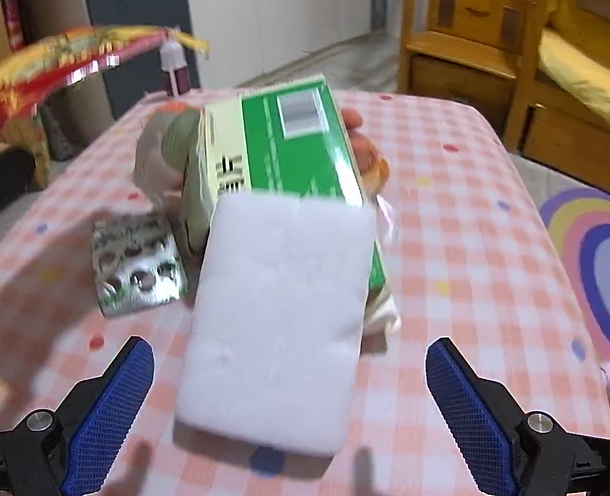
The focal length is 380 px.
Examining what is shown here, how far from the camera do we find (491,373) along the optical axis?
17.0cm

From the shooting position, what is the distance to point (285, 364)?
0.136m

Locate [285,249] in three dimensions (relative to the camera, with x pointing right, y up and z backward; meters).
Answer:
(-0.008, -0.001, -0.149)

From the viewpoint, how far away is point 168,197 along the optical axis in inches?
9.16

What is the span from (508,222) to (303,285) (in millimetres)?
193

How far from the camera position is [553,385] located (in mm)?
161

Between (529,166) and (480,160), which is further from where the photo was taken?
(529,166)

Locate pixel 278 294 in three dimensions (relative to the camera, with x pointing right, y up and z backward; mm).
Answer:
(-10, -18, -144)

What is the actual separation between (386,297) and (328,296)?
0.050 metres

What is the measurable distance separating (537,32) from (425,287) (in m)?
1.168

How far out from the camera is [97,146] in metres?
0.361

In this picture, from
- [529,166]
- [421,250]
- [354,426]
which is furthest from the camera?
[529,166]

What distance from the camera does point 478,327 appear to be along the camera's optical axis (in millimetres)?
191

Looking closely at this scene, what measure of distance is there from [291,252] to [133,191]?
0.203m

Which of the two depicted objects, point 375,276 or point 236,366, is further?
point 375,276

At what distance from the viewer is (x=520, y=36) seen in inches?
45.74

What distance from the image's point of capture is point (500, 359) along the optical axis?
17.6cm
